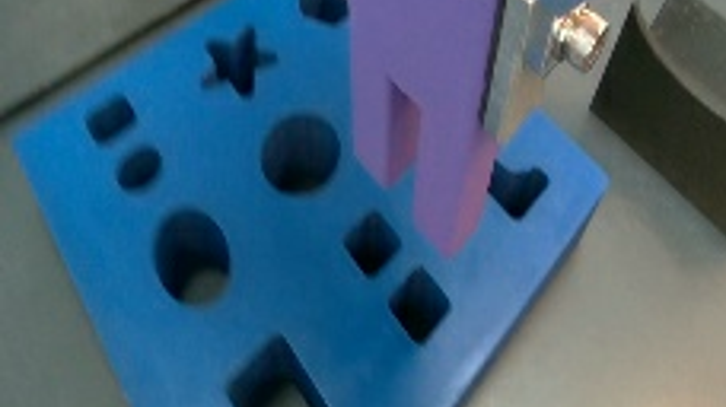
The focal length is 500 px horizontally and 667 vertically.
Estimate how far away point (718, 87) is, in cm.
37.2
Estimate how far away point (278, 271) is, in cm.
23.5
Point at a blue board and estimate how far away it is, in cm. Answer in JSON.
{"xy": [278, 329], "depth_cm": 22.2}
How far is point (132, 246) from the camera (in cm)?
23.6
